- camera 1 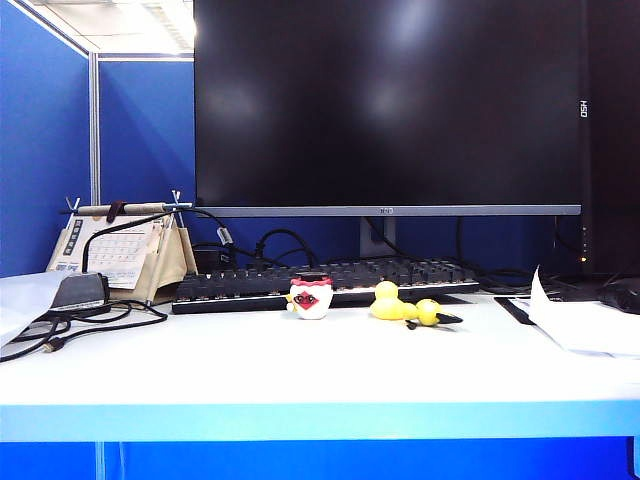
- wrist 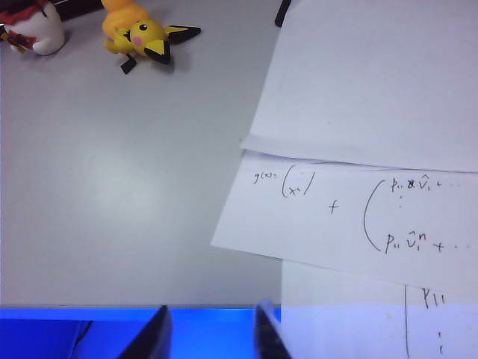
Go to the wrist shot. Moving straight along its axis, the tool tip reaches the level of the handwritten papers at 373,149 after one hundred nine millimetres.
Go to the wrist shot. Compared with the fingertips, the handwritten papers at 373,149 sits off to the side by seventy-nine millimetres right.
